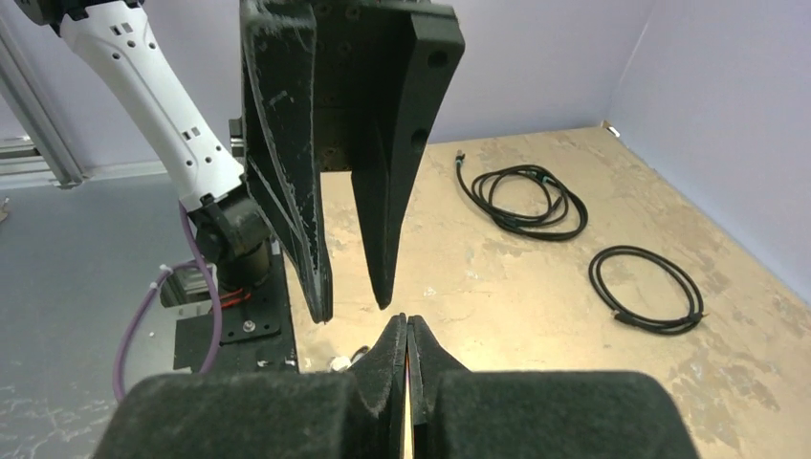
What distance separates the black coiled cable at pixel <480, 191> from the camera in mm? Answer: ~710 millimetres
